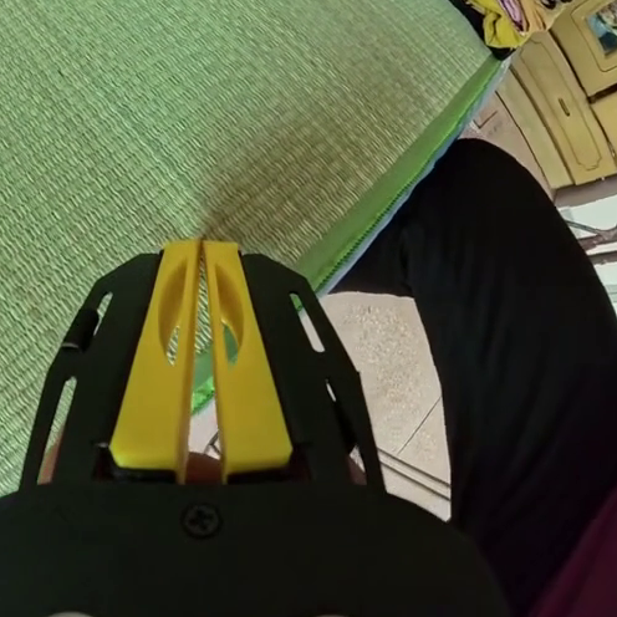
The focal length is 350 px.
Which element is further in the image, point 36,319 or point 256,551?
point 36,319

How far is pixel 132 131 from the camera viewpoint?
0.18 metres

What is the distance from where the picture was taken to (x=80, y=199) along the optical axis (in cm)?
16.2

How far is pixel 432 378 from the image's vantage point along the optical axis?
1.33 meters

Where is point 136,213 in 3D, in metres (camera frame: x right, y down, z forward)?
(-0.098, -0.054, 0.178)

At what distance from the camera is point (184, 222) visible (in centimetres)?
19.2

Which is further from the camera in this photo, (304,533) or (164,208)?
(164,208)

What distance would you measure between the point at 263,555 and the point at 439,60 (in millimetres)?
463

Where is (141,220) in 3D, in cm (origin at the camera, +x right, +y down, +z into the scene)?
(-9.5, -5.0, 18.0)

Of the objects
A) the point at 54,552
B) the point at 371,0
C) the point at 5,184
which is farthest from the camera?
the point at 371,0

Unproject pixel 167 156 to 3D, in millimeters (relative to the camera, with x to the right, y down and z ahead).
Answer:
(-83, -93, 187)

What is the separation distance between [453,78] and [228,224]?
1.118 ft

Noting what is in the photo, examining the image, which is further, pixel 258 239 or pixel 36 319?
pixel 258 239

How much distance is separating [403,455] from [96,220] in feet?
4.38

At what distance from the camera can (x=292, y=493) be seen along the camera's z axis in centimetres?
5.8

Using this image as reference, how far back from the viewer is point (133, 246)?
176mm

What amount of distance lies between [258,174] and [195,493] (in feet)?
0.65

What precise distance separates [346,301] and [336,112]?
0.88 m

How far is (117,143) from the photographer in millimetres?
172

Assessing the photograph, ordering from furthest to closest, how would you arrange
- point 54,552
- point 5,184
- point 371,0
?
point 371,0 > point 5,184 > point 54,552

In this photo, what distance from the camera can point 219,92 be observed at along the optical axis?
0.663ft

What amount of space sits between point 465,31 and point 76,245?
0.57 metres

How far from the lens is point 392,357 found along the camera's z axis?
4.011 ft
